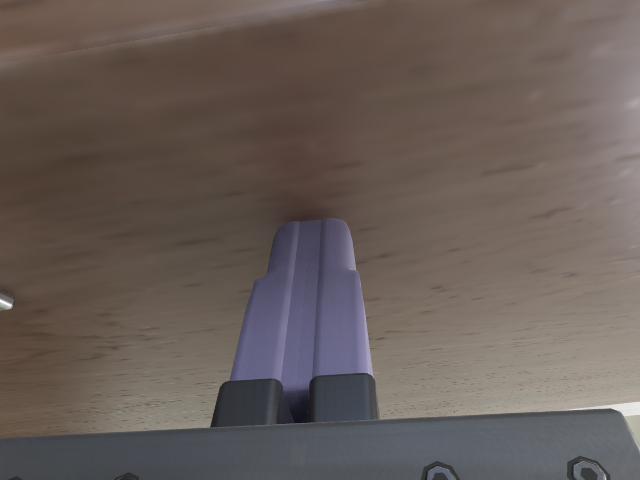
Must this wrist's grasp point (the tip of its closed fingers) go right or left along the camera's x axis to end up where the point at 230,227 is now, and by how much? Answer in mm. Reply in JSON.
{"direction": "left", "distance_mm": 25}

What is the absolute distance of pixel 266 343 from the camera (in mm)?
86

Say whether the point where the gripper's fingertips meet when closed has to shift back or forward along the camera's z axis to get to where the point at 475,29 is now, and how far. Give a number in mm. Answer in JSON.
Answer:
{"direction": "back", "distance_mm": 59}

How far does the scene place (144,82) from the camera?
7.5cm

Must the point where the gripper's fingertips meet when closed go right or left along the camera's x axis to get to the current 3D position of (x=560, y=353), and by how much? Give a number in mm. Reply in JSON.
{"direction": "right", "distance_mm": 170}

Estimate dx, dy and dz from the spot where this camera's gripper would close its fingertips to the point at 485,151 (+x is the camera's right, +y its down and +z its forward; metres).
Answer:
(0.037, -0.029, -0.030)

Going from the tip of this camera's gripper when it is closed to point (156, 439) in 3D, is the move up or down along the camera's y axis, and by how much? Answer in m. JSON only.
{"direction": "down", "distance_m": 0.021}

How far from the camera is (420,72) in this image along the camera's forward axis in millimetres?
79

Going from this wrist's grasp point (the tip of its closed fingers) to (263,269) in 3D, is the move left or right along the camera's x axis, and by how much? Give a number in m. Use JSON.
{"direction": "left", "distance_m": 0.019}

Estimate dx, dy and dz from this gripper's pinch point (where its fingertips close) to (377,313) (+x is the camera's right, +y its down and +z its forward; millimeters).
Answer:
(25, 23, 65)

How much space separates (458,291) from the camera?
7.13 inches

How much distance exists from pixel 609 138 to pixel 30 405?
0.357 metres

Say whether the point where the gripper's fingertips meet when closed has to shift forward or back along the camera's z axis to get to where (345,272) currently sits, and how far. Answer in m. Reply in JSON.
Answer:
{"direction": "back", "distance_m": 0.031}

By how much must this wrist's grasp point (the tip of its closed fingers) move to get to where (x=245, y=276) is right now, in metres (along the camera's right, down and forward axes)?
(-0.025, 0.003, 0.018)

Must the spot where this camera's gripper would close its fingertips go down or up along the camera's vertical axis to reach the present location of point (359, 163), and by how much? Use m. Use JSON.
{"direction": "up", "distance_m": 0.027}

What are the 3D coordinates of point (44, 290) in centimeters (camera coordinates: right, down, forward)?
(-8.9, 1.6, 14.4)

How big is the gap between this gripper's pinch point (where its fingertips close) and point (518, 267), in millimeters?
80

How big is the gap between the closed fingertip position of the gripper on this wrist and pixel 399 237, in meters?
0.026

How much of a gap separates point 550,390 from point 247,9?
53.9cm

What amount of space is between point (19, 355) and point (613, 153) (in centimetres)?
23.9
